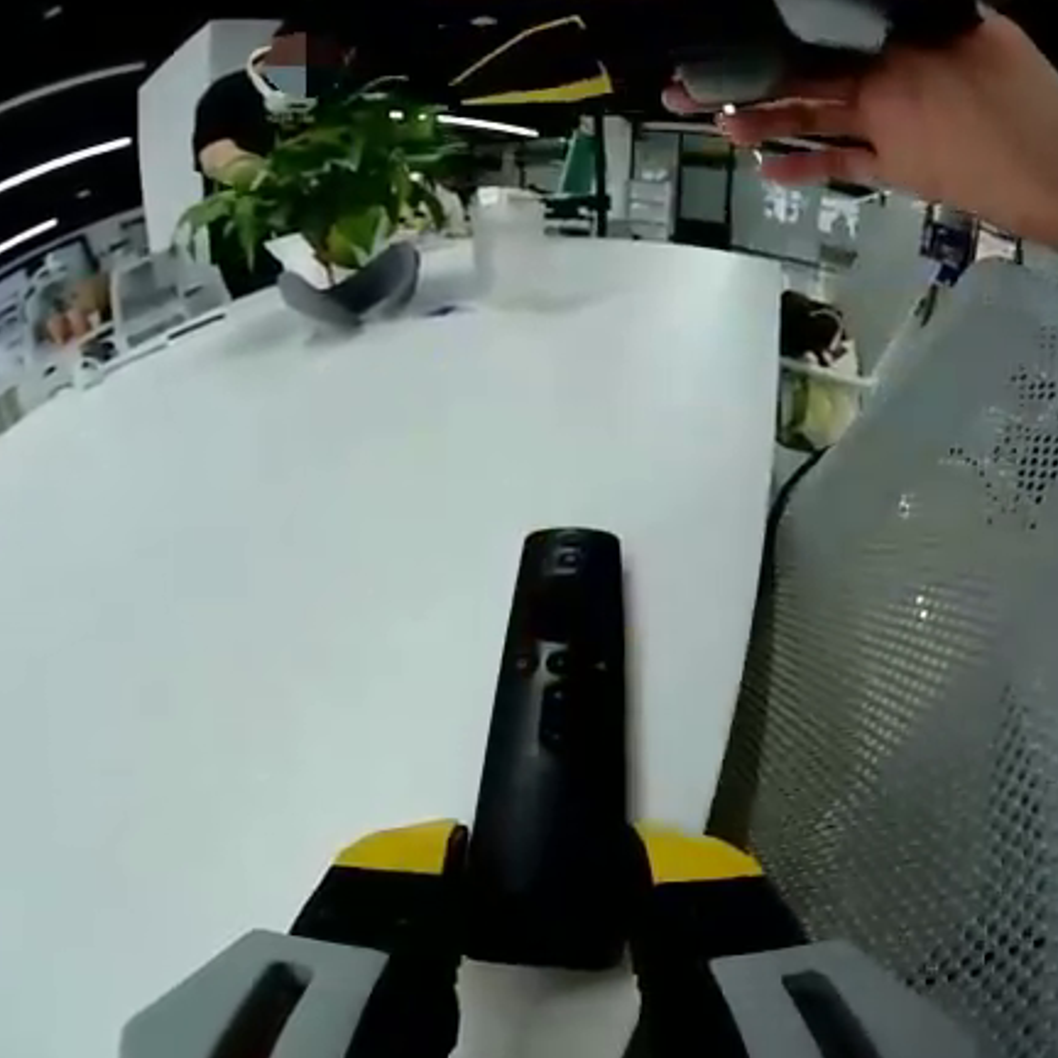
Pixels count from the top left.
Suppose this picture is shown in an ordinary, unmirrored preview. Does the long black remote control appear on the right or left side of the plant? right
Suppose two copies of the plant slid sideways at the same speed in opposite directions. Which way, left or right, is the one that exits the photo first going? left
